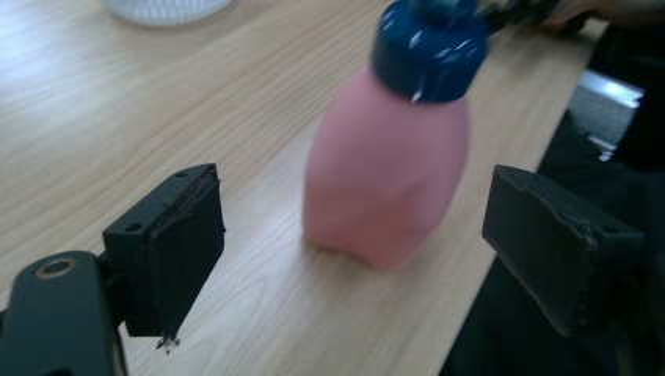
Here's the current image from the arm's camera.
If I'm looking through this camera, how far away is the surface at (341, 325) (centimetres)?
18.0 centimetres
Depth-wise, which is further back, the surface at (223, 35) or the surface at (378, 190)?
The surface at (223, 35)
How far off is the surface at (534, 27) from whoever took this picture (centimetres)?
37.5 centimetres
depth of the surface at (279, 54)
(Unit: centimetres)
30.0 centimetres
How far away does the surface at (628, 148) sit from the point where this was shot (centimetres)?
39.4 centimetres
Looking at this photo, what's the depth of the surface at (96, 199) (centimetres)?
20.4 centimetres
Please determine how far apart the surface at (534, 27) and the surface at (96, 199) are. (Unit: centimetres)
44.5 centimetres
